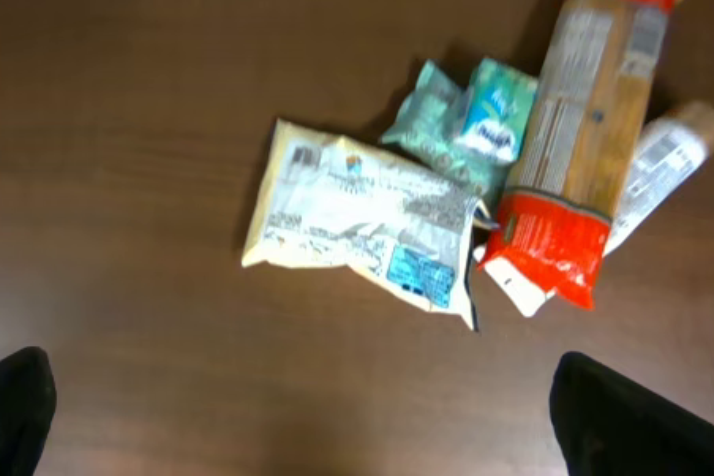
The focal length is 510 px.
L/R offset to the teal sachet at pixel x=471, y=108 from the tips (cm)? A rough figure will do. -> 14 centimeters to the right
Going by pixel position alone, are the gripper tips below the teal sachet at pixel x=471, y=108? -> yes
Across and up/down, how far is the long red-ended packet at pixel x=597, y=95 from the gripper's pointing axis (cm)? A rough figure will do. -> 23 centimeters to the right, 3 centimeters down
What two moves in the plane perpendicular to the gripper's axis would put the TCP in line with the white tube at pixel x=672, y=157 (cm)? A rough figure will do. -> 29 centimeters to the right, 7 centimeters down
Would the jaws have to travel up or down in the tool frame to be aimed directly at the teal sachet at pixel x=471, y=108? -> down
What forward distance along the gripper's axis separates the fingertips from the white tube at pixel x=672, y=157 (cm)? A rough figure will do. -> 30 centimeters
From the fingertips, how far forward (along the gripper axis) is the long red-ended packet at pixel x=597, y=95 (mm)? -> 327 millimeters
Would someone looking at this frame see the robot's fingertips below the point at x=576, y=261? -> yes
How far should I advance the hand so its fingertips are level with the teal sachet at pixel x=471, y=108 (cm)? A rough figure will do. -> 33 centimeters
